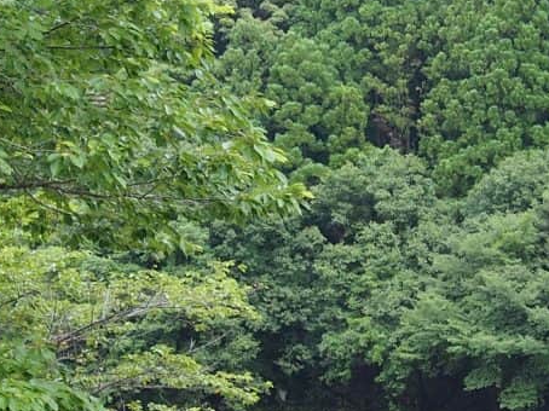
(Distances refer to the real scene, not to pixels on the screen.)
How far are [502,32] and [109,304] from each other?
128 feet

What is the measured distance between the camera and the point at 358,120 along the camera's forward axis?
50.9 metres

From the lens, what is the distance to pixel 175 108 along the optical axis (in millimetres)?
6261

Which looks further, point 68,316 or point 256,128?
point 68,316

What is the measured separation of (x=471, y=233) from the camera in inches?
1639

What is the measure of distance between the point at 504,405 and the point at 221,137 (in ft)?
109

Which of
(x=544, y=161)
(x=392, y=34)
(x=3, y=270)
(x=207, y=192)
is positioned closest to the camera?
(x=207, y=192)

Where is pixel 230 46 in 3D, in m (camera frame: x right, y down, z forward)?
(-2.11, -7.66, 55.15)

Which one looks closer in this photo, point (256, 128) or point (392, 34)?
point (256, 128)

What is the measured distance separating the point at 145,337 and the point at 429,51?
20077 mm

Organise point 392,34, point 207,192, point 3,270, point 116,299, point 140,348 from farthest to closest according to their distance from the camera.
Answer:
point 392,34, point 140,348, point 116,299, point 3,270, point 207,192

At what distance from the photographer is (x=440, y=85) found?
5053 cm

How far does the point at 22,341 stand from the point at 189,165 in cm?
144

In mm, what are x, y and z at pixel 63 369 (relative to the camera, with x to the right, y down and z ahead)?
(-1285, 1002, 7136)

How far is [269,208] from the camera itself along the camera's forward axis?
671cm

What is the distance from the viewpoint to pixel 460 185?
47.5m

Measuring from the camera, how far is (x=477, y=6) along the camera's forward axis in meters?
52.5

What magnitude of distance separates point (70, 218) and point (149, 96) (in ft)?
3.83

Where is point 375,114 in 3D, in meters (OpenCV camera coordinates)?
(4.73, -4.28, 53.19)

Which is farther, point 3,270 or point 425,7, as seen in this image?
point 425,7

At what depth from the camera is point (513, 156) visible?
148ft

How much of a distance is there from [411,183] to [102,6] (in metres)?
41.5

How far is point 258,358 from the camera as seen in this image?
4571 cm
